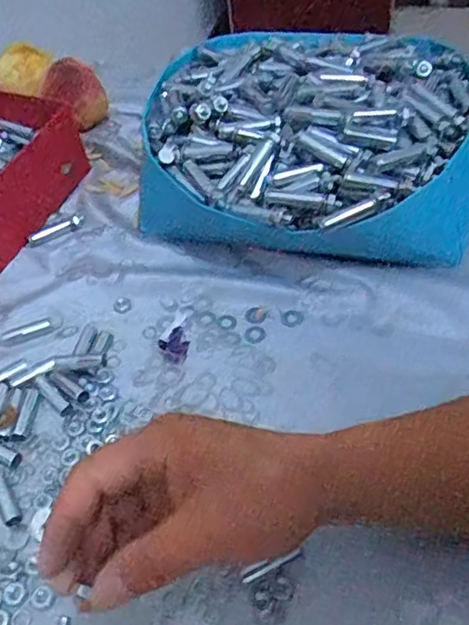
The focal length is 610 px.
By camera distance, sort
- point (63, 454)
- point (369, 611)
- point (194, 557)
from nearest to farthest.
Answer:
point (194, 557), point (369, 611), point (63, 454)

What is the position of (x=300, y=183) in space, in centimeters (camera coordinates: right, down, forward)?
(4.8, -9.3, 44.4)

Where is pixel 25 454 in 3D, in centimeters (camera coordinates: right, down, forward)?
(-14.5, 9.9, 42.4)

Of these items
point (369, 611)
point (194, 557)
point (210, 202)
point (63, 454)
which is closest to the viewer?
point (194, 557)

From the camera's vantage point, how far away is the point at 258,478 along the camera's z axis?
289mm

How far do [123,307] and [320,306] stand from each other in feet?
0.529

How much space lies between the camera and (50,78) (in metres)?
0.648

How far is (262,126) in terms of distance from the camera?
0.475 metres

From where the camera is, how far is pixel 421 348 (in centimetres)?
47.2

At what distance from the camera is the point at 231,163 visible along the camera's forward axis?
18.65 inches

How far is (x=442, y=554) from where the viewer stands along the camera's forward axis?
1.144ft

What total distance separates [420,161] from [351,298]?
0.115 m

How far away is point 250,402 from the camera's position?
44.8cm

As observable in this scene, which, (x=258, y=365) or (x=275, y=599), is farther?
(x=258, y=365)

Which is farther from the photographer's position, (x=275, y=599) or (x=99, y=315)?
(x=99, y=315)

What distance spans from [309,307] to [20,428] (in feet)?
0.777

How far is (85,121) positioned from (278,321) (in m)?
0.347

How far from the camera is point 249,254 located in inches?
20.98

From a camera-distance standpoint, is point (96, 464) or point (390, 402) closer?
point (96, 464)

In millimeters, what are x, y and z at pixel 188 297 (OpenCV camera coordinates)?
(-38, -12, 509)

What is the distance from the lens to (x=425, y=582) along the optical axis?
13.63 inches

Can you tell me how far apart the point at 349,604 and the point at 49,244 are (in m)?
0.391

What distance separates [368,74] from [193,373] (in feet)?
0.956
